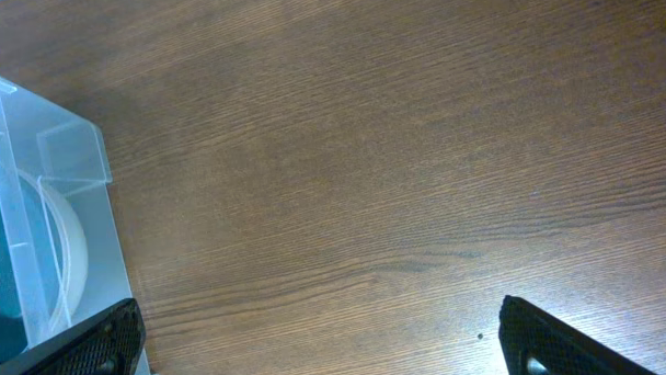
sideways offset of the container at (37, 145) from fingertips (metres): 0.236 left
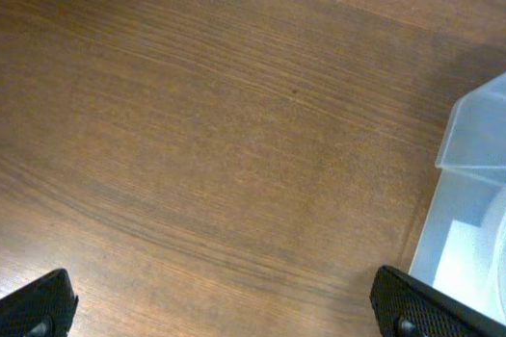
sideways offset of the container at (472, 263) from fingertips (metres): 0.214 right
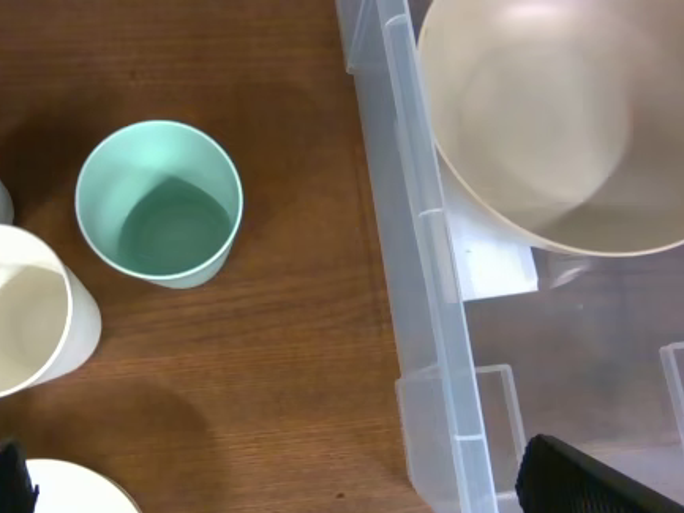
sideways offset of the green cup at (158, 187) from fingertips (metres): 0.071 left
